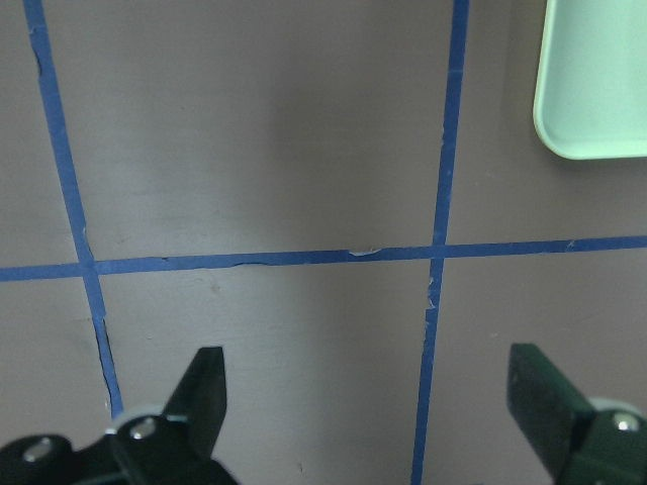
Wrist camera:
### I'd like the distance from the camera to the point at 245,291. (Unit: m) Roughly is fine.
0.33 meters

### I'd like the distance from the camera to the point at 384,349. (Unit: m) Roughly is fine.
0.36 meters

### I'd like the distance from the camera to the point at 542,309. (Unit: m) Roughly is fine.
0.37 meters

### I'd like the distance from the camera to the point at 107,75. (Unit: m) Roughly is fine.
0.27 meters

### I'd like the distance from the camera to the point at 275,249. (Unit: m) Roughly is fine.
0.32 meters

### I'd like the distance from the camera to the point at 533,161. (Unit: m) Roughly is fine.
0.32 meters

